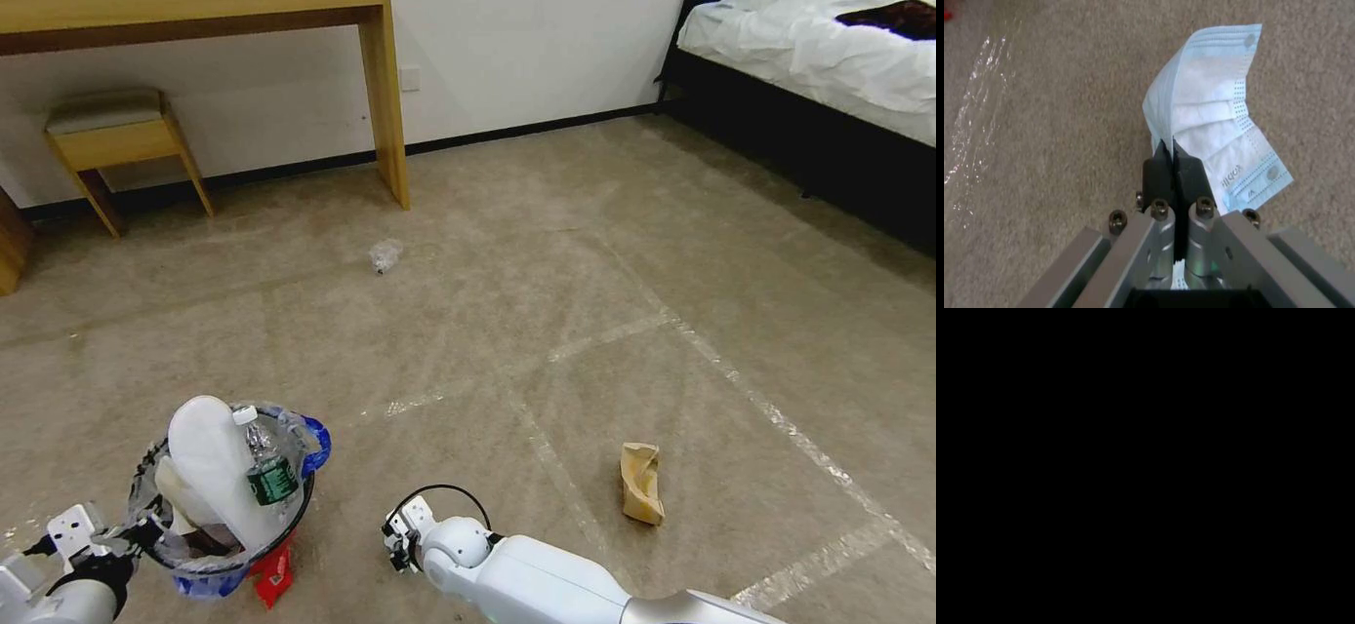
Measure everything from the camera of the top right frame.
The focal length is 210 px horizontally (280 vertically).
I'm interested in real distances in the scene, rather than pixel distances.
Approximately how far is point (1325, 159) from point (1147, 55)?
0.129 m

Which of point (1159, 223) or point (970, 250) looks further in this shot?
point (970, 250)

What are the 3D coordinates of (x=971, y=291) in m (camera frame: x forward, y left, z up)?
(0.155, 0.134, -0.078)

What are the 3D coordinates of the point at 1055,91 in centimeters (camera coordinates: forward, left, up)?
(15.9, 7.2, 3.5)

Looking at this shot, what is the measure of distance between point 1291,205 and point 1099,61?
0.500ft

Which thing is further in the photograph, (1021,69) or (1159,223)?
(1021,69)

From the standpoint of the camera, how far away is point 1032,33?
0.165 m

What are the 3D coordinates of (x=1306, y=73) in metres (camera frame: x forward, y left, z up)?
(0.138, -0.103, 0.039)

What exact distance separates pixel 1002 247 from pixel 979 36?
0.426 feet

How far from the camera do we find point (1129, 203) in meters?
0.146

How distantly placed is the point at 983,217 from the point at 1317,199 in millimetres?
236

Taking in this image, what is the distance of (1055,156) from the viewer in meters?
0.155

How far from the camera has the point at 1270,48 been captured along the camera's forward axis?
142mm

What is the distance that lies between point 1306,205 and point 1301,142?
0.031 metres

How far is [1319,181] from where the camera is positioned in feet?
0.438

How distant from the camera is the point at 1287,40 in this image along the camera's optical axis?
14.1 centimetres

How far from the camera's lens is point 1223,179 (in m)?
0.142

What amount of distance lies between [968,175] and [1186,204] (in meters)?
0.173

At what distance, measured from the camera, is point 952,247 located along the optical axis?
0.524ft

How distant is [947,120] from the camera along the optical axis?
16.9 cm
